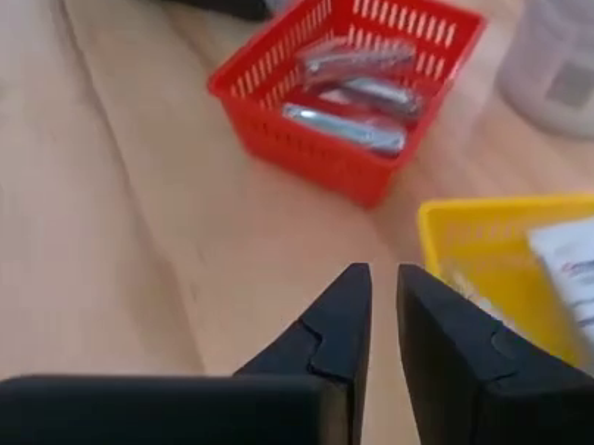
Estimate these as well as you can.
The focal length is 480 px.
Q1. Would the centre of the photo get closer to the white toothpaste tube at <582, 278> if the white toothpaste tube at <582, 278> were nudged slightly leftward?
A1. yes

Q2. Which side border of the image, left or right, has less space between it and the yellow bin at <571, 207>?
A2. right

